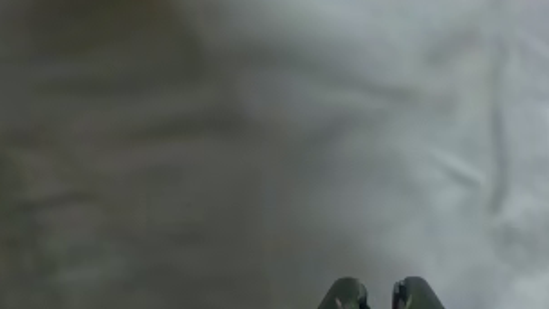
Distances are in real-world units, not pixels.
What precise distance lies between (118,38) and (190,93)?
27 millimetres

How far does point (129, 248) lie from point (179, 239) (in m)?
0.013

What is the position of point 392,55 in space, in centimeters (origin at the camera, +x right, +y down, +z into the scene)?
(4.2, -3.5, 20.2)

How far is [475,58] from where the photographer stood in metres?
0.208

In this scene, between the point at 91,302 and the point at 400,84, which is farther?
the point at 400,84

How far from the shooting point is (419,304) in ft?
0.265

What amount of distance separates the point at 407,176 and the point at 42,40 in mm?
118

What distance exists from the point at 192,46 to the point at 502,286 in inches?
5.08

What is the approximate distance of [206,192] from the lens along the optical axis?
0.181 meters

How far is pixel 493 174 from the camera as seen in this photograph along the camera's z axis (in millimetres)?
200

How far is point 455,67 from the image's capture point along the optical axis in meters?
0.206

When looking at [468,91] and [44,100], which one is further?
[468,91]

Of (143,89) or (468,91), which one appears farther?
(468,91)

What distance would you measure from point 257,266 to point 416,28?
0.100m

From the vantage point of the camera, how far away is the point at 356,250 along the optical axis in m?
0.186

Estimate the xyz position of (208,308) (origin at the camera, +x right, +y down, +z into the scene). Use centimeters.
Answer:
(-1.7, 4.2, 17.4)

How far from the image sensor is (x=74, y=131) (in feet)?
0.583

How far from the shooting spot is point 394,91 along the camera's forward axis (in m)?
0.199

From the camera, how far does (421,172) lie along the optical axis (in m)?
0.195

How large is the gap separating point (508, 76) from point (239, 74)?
0.101 meters

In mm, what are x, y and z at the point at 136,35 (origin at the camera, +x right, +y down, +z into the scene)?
(-41, -37, 186)
